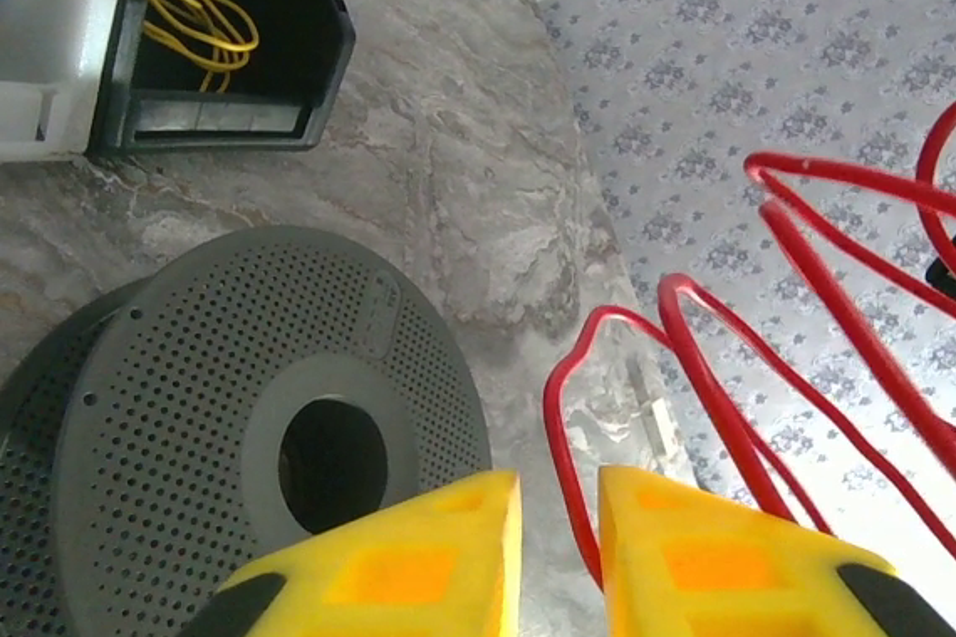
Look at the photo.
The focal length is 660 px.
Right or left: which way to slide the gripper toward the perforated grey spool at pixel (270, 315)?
left
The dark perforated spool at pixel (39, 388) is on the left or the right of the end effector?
left
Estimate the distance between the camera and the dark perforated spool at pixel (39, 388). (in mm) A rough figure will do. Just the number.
237
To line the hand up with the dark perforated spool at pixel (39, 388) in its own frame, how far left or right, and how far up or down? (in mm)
left by 187, then down by 74
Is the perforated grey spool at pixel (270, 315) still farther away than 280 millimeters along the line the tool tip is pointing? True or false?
false
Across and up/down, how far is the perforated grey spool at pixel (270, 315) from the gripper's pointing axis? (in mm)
left by 109, then down by 59
